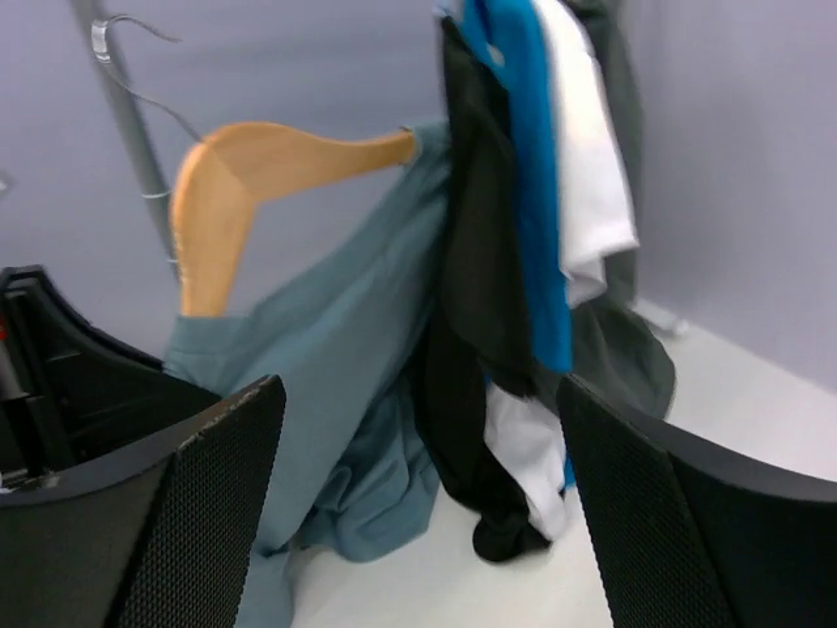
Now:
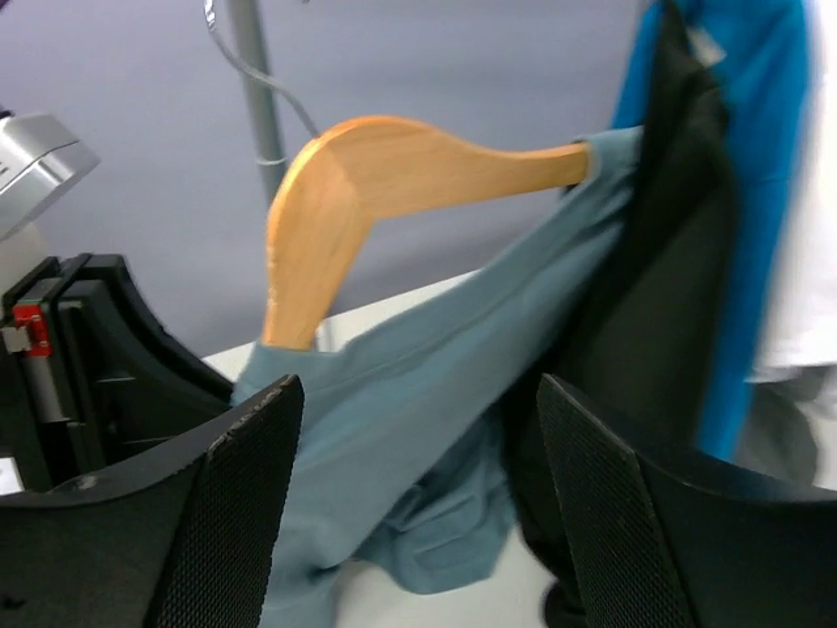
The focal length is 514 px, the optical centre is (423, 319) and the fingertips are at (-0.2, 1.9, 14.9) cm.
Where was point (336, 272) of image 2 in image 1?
[234, 248]
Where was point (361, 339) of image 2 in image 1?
[264, 301]
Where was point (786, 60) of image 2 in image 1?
[531, 49]
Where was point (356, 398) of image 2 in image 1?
[269, 354]
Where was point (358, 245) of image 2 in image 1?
[248, 224]
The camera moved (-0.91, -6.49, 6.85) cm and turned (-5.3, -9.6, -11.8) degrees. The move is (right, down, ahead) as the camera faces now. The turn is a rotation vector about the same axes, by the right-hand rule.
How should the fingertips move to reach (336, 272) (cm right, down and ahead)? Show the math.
Match in image 1: (234, 248)
Lens distortion: small
With the camera's turn undone = (234, 248) rotated by (5.3, 9.6, 11.8) degrees = (346, 175)
Shift in y = 175 − 272 = -97 px
Pixels from centre = 175 − 319 = -144 px
Depth = (focal length × move down − pixels from centre × move ahead) / shift = (514 × (-6.49) − (-144) × 6.85) / (-97) = (-3335.86 − (-986.4)) / (-97) = -2349.46 / (-97) = 24.2 cm
Right of the camera = (x − centre x) × depth / focal length = (336 − 423) × 24.2 / 514 = -4.1 cm
Down from the camera = (y − centre y) × depth / focal length = (272 − 319) × 24.2 / 514 = -2.2 cm
From the fingertips = (right, down, depth) − fingertips = (-4.1, -2.2, 24.2) − (-0.2, 1.9, 14.9) = (-3.9, -4.1, 9.3) cm
Would the fingertips close on that exact spot? no
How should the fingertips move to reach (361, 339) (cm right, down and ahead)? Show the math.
Match in image 1: (264, 301)
Lens distortion: small
With the camera's turn undone = (264, 301) rotated by (5.3, 9.6, 11.8) degrees = (364, 232)
Shift in y = 232 − 339 = -107 px
Pixels from centre = 232 − 319 = -87 px
Depth = (focal length × move down − pixels from centre × move ahead) / shift = (514 × (-6.49) − (-87) × 6.85) / (-107) = (-3335.86 − (-595.95)) / (-107) = -2739.91 / (-107) = 25.6 cm
Right of the camera = (x − centre x) × depth / focal length = (361 − 423) × 25.6 / 514 = -3.1 cm
Down from the camera = (y − centre y) × depth / focal length = (339 − 319) × 25.6 / 514 = 1.0 cm
From the fingertips = (right, down, depth) − fingertips = (-3.1, 1.0, 25.6) − (-0.2, 1.9, 14.9) = (-2.9, -0.9, 10.7) cm
Would the fingertips close on that exact spot? no
